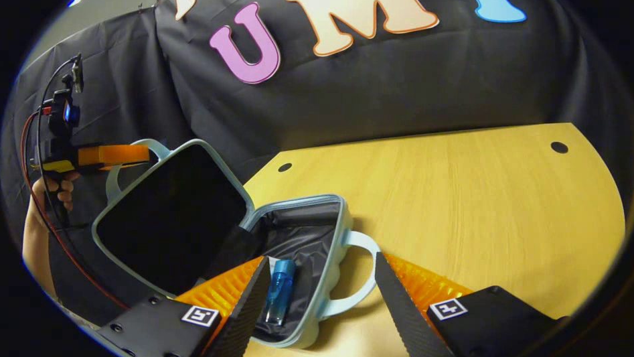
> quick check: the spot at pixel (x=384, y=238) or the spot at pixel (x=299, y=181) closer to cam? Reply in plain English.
I'd say the spot at pixel (x=384, y=238).
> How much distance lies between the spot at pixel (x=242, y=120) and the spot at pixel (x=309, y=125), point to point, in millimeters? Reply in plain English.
~321 millimetres
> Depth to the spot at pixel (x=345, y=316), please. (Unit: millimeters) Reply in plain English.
That's 264 millimetres.
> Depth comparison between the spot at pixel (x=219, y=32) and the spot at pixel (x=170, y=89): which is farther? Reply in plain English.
The spot at pixel (x=170, y=89) is the farther one.
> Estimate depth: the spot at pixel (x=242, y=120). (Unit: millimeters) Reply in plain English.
That's 848 millimetres.
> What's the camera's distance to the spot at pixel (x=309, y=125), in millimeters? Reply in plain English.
Looks like 743 millimetres.
